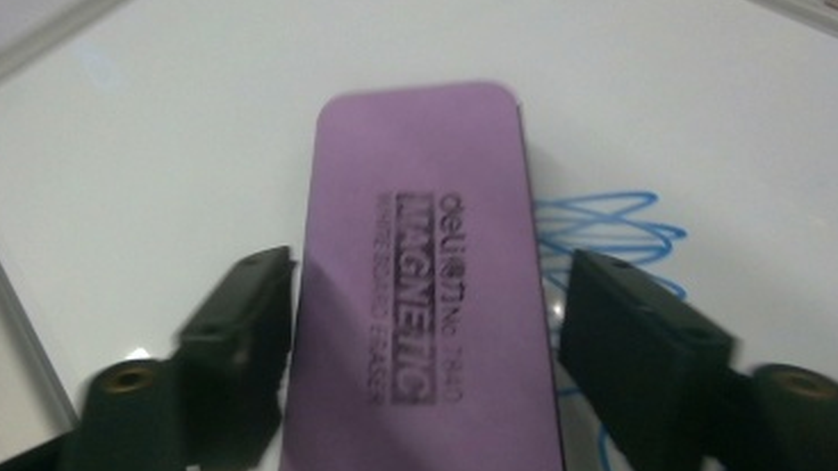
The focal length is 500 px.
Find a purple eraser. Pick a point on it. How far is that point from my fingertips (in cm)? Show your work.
Where the fingertips would meet: at (418, 287), depth ≈ 11.2 cm
Purple eraser: at (422, 442), depth ≈ 8.2 cm
Forward = object depth − fingertip depth = 8.2 − 11.2 = -3.0 cm
Right of the fingertips ≈ -0.2 cm
Down from the fingertips ≈ 2.4 cm
Total distance = √(forward² + right² + down²) = √((-3.0)² + (-0.2)² + 2.4²) = 3.8 cm
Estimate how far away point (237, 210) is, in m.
0.155
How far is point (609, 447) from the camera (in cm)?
10.9
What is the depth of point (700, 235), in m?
0.127
